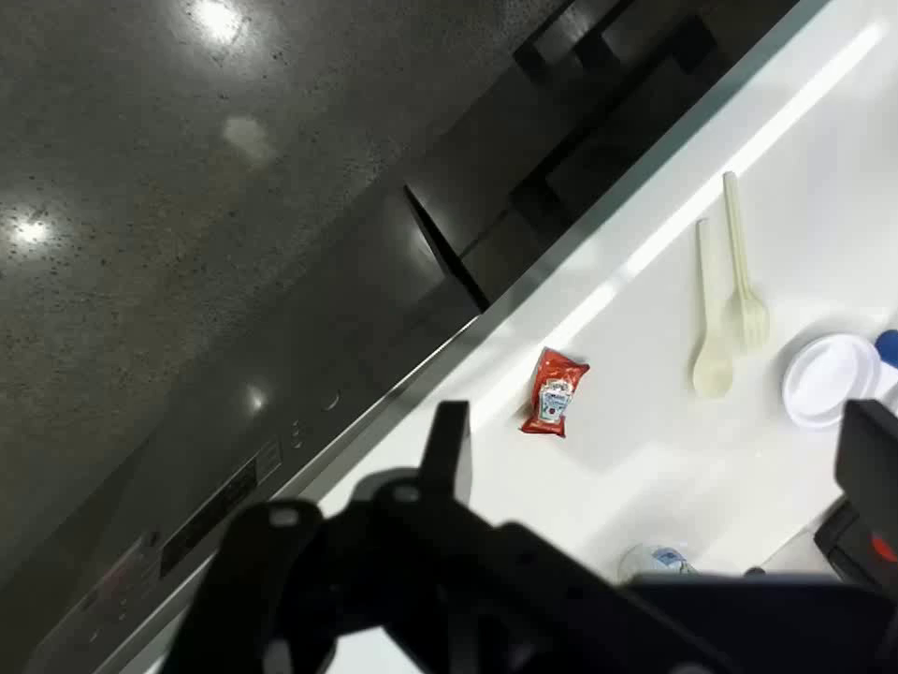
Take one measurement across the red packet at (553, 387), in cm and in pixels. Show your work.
Real size ≈ 6.4 cm
Edges: (537, 433), (566, 355)
Size in the image = √((566 − 537)² + (433 − 355)²) = 83 px
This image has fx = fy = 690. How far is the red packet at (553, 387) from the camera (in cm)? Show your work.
Depth = focal length × real size / size in the image = 690 × 6.4 / 83 = 53.2 cm
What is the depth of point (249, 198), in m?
1.22
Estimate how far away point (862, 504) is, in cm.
15.0
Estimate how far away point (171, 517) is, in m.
0.73
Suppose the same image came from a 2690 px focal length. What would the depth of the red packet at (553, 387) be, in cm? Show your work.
Depth = focal length × real size / size in the image = 2690 × 6.4 / 83 = 207.4 cm
